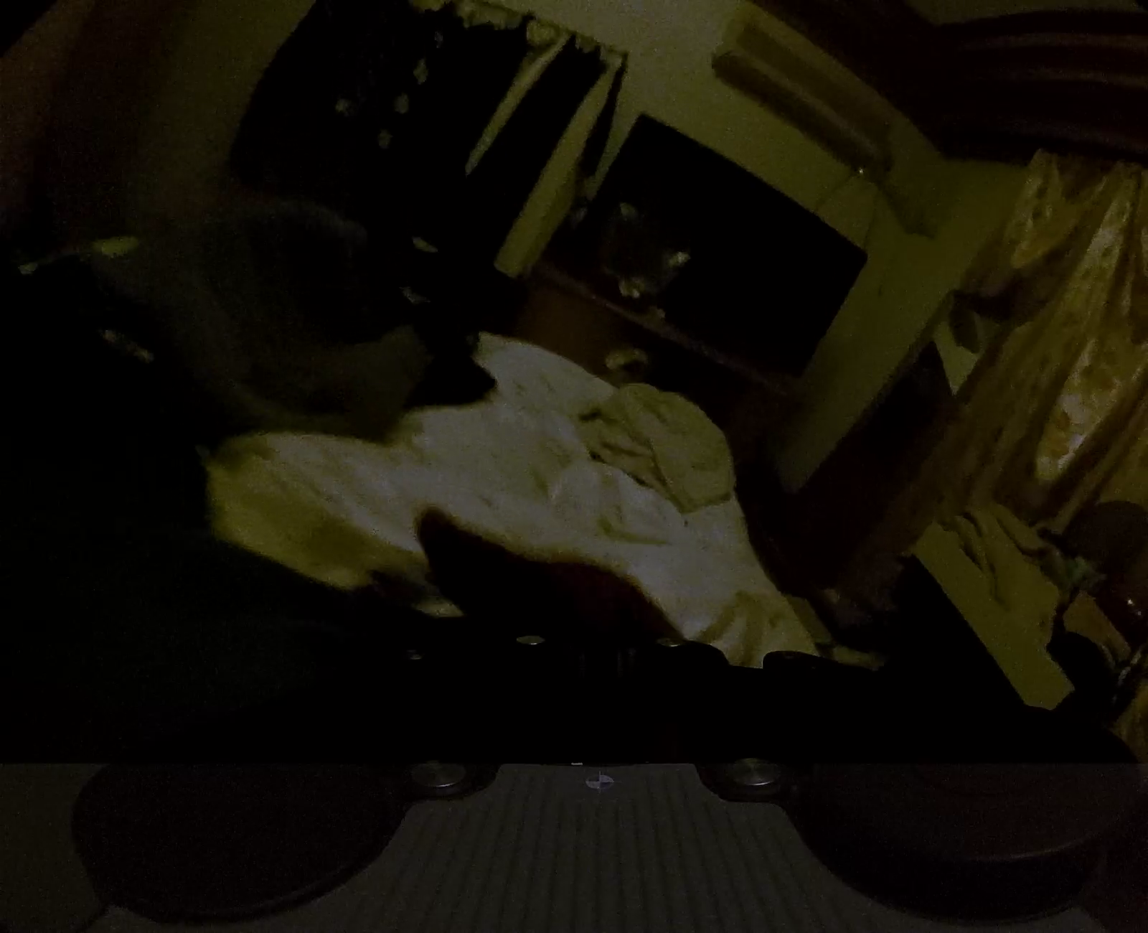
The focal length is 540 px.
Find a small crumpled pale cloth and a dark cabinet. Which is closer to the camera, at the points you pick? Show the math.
Small crumpled pale cloth: at (660, 438), depth: about 88.6 cm
Dark cabinet: at (717, 258), depth: about 181.8 cm
Compare the depths: 88.6 < 181.8
Answer: small crumpled pale cloth
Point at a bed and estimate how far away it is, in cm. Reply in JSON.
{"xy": [502, 459], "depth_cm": 66.2}
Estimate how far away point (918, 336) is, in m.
1.892
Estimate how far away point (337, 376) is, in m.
0.530
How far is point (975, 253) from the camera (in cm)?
166.6
